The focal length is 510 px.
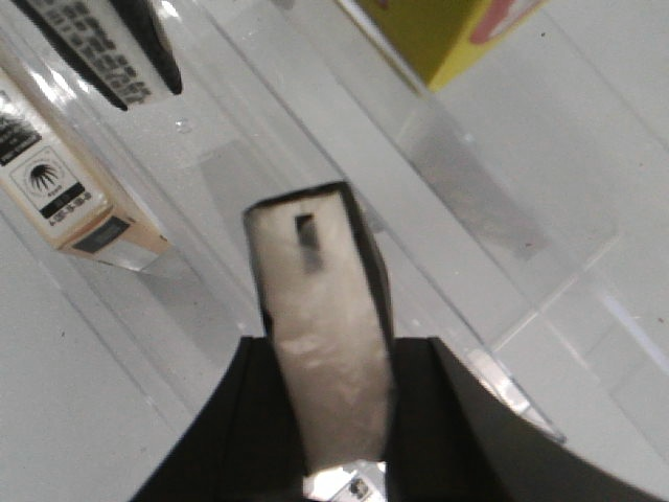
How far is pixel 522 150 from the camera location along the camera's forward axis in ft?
0.910

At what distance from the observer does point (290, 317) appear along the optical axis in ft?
0.298

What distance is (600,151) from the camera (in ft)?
0.924

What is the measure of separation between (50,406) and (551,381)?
0.241 meters

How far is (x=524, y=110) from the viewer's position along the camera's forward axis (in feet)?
0.922

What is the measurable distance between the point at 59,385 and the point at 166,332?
53 millimetres

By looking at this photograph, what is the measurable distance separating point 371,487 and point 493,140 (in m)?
0.184

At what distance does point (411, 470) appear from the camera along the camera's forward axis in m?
0.078

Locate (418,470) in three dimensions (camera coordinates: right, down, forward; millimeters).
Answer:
(13, 35, 78)

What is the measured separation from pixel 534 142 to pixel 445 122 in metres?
0.190

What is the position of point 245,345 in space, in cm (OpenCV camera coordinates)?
(-1.9, 2.3, 11.2)

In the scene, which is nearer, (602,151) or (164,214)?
(164,214)

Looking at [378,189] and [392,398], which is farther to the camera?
[378,189]

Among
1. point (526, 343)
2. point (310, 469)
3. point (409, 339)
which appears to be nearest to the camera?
point (310, 469)

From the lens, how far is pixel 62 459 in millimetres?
235

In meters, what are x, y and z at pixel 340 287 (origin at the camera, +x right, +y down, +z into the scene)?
(0.002, 0.009, 0.091)

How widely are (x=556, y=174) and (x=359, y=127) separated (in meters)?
0.109

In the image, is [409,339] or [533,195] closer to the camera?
[409,339]

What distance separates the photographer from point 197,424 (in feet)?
0.281

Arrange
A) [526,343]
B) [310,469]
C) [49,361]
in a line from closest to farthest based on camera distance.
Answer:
[310,469] < [49,361] < [526,343]

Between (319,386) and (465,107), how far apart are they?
8.84 inches

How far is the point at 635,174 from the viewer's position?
28.2 centimetres

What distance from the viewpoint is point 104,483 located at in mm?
236
